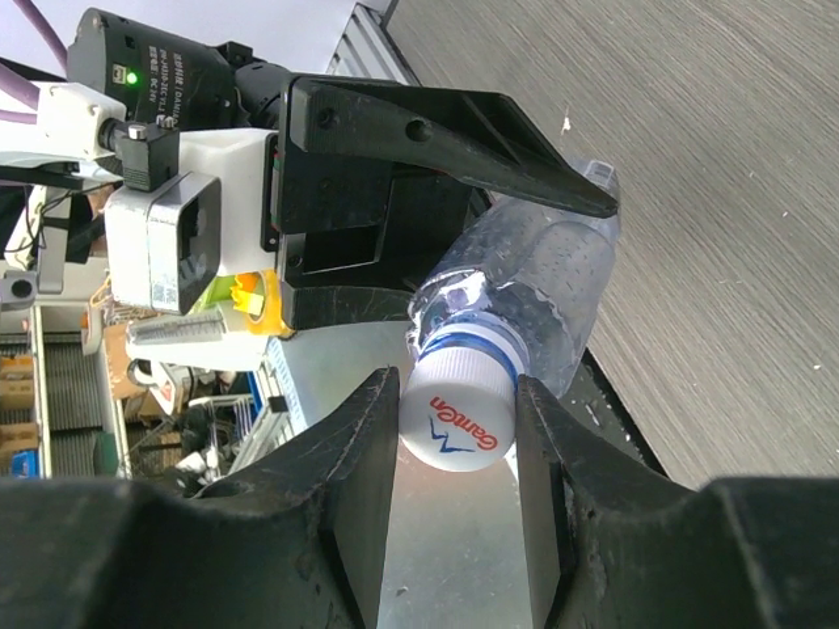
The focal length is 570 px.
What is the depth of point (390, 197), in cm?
24.5
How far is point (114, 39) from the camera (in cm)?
22.2
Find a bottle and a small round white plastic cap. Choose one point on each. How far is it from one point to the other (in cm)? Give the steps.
Bottle: at (501, 311), depth ≈ 17.5 cm
Small round white plastic cap: at (459, 392), depth ≈ 14.1 cm
Gap in the image plane ≈ 2.4 cm
Depth gap = 17.5 - 14.1 = 3.4 cm
Straight-line distance = √(gap in the image plane² + depth gap²) = √(2.4² + 3.4²) = 4.2 cm
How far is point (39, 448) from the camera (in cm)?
328.4
